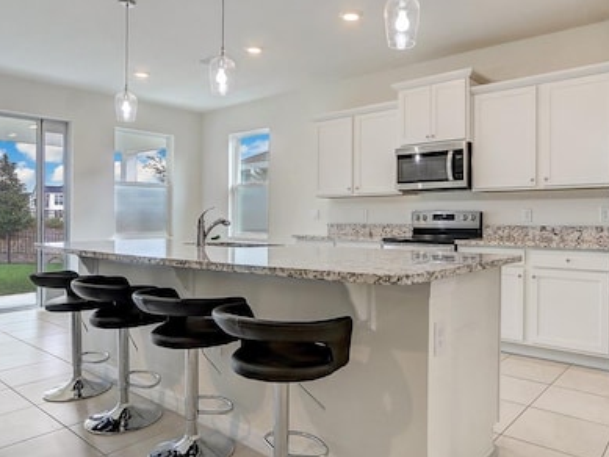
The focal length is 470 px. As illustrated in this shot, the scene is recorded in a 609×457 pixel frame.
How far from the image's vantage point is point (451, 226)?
439 cm

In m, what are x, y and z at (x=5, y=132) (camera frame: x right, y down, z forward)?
(-3.40, -1.12, 5.72)

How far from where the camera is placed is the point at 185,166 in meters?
7.23

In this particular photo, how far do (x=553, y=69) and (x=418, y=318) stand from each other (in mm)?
3208

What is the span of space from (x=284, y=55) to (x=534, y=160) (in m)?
2.58

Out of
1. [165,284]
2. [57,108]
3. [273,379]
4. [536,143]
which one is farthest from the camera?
[57,108]

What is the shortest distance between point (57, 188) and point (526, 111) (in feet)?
17.8

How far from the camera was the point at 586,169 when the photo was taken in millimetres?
3404

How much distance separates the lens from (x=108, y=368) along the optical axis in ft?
11.5

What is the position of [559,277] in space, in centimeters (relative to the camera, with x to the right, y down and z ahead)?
(195, 38, 338)

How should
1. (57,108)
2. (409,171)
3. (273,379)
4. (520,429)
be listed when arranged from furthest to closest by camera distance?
(57,108)
(409,171)
(520,429)
(273,379)

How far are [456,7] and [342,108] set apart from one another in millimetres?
2205

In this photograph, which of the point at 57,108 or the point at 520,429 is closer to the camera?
the point at 520,429

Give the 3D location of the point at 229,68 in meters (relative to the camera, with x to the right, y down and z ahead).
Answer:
(-0.46, -1.00, 2.94)

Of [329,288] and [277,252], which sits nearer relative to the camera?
[329,288]

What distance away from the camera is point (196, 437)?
89.9 inches

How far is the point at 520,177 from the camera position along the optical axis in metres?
3.75

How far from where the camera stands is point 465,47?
4.20m

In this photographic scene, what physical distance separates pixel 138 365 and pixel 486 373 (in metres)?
2.20

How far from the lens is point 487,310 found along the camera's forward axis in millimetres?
2097

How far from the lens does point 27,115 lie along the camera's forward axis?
576 centimetres

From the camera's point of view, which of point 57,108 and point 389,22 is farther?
point 57,108

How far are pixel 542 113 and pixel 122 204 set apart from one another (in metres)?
5.40
